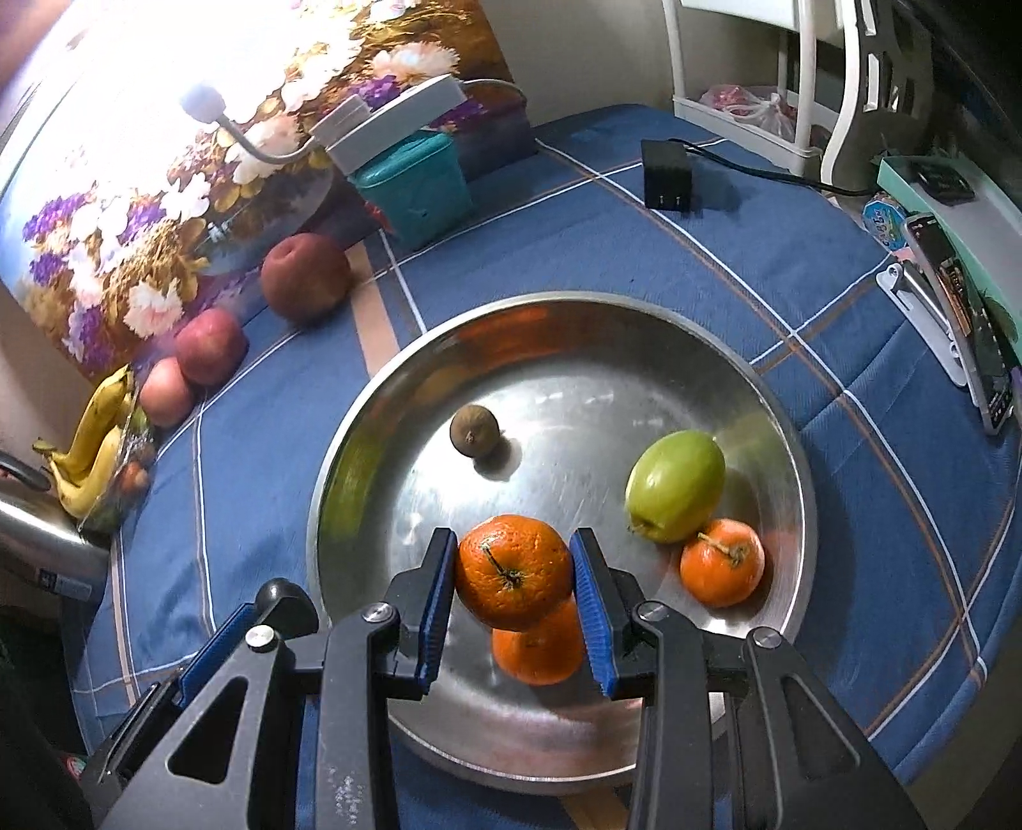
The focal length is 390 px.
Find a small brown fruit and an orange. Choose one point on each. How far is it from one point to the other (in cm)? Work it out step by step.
Small brown fruit: at (474, 431), depth ≈ 18.9 cm
Orange: at (513, 570), depth ≈ 10.3 cm
Gap across the image ≈ 4.3 cm
Depth gap = 18.9 − 10.3 = 8.6 cm
Total distance = √(gap across the image² + depth gap²) = √(4.3² + 8.6²) = 9.6 cm
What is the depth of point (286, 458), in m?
0.241
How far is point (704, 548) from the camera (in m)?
0.136
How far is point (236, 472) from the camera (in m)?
0.252
